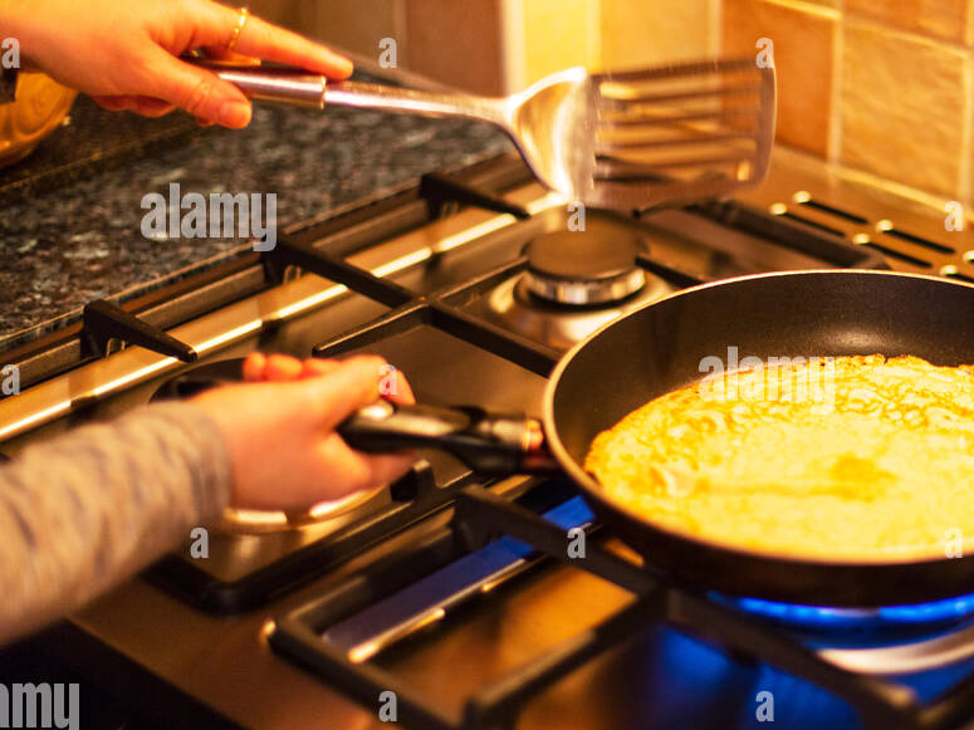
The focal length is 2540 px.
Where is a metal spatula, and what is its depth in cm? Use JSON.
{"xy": [588, 126], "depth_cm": 121.7}
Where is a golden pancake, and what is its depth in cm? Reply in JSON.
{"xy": [850, 459], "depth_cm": 105.4}
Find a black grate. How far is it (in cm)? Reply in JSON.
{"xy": [768, 643], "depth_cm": 94.5}
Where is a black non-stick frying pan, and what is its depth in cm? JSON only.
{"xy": [766, 334], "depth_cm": 114.5}
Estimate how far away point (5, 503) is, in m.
0.92
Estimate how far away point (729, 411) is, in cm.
109.4
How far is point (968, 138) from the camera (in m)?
1.28
